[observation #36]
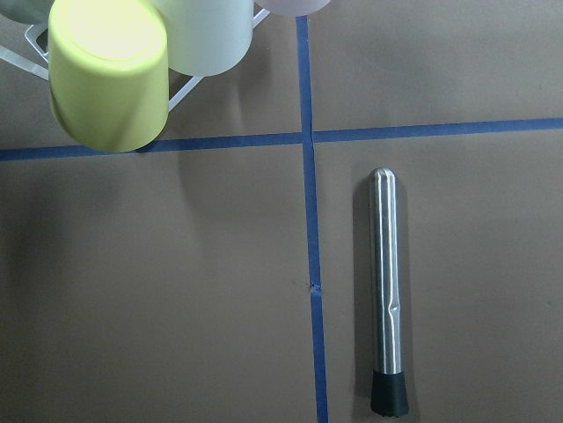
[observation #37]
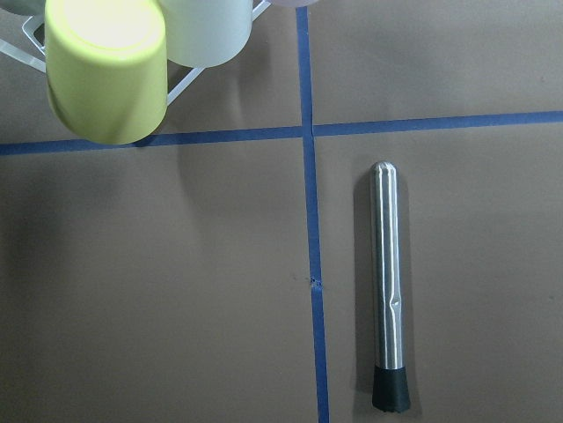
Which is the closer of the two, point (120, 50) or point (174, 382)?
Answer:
point (120, 50)
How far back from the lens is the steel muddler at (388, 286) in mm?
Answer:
341 mm
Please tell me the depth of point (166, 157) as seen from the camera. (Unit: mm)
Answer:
355 mm
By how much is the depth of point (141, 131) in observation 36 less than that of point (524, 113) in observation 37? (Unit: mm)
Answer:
91 mm
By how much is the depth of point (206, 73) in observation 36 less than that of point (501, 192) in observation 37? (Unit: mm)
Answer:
83 mm
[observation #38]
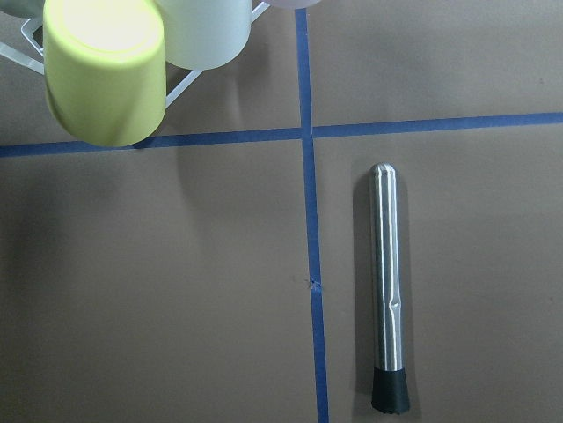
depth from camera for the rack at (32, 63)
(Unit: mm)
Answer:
289 mm
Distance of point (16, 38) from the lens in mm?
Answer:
352 mm
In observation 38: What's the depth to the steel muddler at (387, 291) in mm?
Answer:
341 mm
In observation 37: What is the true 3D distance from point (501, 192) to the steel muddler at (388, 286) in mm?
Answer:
130 mm
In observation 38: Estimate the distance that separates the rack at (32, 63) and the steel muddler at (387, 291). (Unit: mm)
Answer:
320 mm
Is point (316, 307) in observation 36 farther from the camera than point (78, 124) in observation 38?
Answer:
yes
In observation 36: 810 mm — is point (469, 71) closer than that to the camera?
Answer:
yes
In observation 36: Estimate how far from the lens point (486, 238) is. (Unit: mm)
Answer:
358 mm
